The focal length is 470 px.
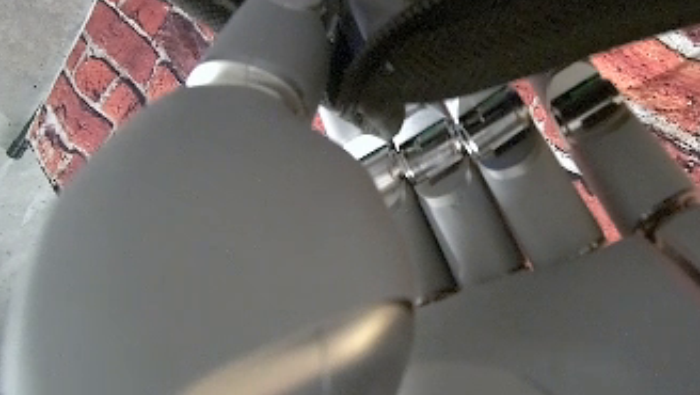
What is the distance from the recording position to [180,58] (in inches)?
30.38

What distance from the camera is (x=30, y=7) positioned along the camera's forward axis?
2.774 feet

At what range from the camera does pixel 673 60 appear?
1.242 feet

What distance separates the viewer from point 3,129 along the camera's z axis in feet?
3.14

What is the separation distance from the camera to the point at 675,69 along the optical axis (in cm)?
37.7

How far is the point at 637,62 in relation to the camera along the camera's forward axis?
1.297 feet

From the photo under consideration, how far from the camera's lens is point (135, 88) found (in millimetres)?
812
